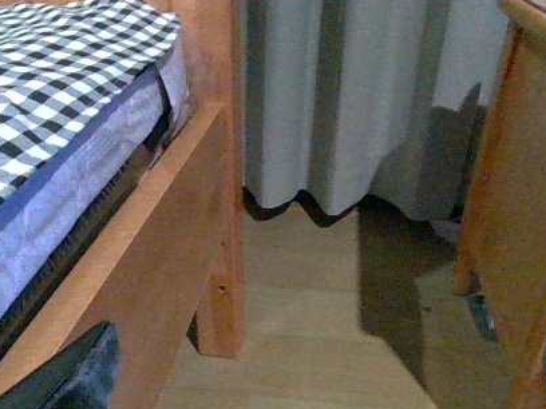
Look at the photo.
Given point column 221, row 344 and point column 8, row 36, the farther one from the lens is point column 221, row 344.
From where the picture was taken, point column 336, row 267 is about 96.9 cm away.
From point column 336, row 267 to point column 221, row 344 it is 29.9 cm.
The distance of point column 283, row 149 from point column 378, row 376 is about 44.9 cm.
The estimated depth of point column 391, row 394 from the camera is 71.3 cm.
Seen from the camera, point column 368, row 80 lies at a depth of 94.0 cm.
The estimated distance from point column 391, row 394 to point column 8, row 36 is 60.9 cm.
